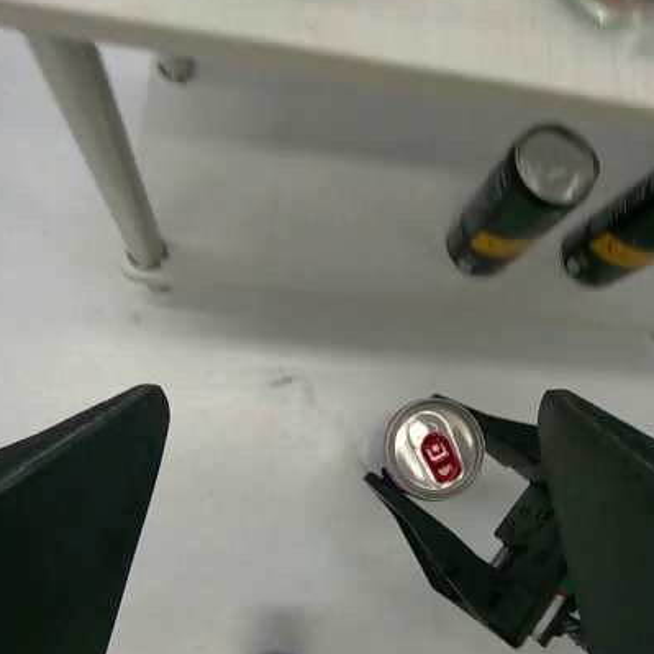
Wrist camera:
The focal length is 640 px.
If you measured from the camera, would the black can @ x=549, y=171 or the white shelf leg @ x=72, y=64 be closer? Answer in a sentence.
The nearer one is the white shelf leg.
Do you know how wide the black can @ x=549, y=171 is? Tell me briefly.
Best guess: 4.9 cm.
